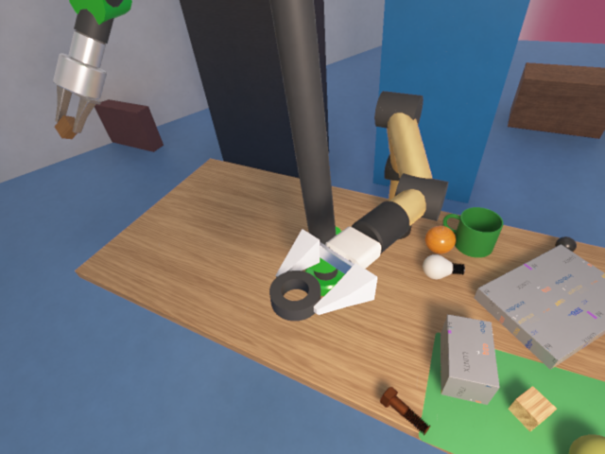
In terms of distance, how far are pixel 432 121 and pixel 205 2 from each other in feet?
4.320

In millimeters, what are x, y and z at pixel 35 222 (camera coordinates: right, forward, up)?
(-1684, 2208, 27)

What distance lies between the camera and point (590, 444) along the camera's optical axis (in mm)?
486

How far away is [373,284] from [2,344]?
1900mm

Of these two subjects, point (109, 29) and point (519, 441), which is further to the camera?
point (109, 29)

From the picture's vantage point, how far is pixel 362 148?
99.93 inches

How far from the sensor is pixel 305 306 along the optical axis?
0.380 meters

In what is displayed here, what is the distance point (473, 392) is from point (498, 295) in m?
0.218

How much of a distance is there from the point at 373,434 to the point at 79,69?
4.273ft

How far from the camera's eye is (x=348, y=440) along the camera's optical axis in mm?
1179

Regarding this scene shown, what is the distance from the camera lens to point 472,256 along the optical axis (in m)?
0.827

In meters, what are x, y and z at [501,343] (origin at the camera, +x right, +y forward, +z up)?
(0.379, 0.667, -0.223)

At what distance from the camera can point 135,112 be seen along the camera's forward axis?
2530mm

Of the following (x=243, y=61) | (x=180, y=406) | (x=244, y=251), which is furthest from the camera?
(x=243, y=61)

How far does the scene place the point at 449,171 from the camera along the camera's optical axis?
192.3cm

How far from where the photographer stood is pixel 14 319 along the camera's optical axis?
1667 mm

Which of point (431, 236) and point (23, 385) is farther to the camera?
point (23, 385)

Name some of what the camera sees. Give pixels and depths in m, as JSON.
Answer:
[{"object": "box", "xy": [549, 304], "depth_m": 0.680}, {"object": "block", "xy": [66, 127], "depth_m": 0.687}, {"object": "bolt", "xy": [403, 410], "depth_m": 0.574}]
